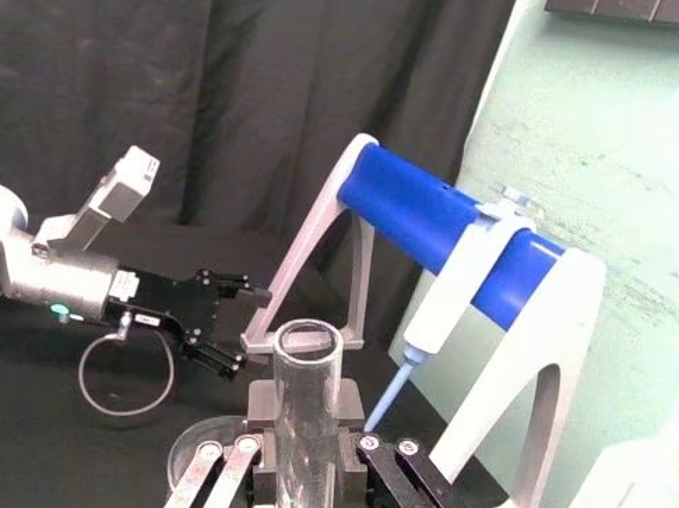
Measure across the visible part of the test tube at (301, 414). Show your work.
Actual size ≈ 1.7 cm
Edge pixels: (275, 414), (336, 414)
Size in the image = 336 − 275 = 61 px
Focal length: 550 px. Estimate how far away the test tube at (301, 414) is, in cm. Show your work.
Distance = focal length × actual size / size in the image = 550 × 1.7 / 61 = 15.3 cm
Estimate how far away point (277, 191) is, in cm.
101.4
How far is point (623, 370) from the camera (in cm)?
74.1
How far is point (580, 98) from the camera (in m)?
0.819
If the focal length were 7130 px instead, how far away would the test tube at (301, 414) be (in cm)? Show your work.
Distance = focal length × actual size / size in the image = 7130 × 1.7 / 61 = 198.7 cm
